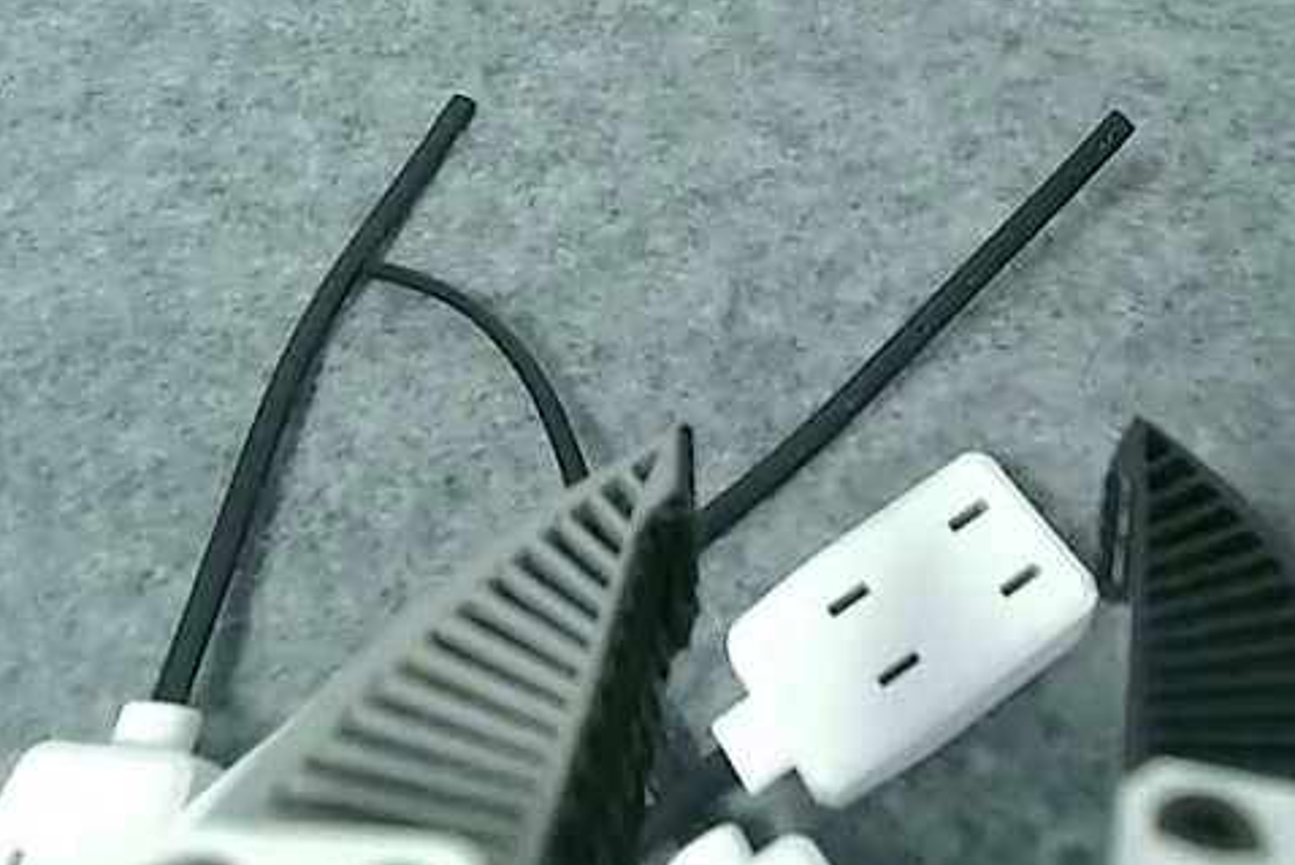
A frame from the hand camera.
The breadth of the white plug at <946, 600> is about 0.03 metres.
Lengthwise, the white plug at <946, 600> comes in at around 0.06 metres.
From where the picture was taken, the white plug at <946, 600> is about 0.18 metres away.
